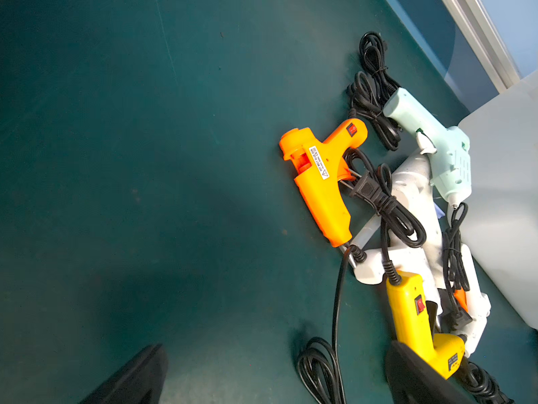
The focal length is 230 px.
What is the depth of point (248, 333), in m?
0.150
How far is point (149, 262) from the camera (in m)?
0.129
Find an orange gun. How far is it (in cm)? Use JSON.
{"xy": [318, 160], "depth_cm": 18.2}
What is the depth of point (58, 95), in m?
0.122
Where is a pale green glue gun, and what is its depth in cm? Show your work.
Pixel: (443, 143)
Edge pixels: (400, 87), (470, 191)
Apparent size = sqrt((470 - 400)^2 + (191 - 87)^2) = 125 px
Actual size: about 12.1 cm
Depth = focal length * actual size / apparent size = 230 * 12.1 / 125 = 22.3 cm
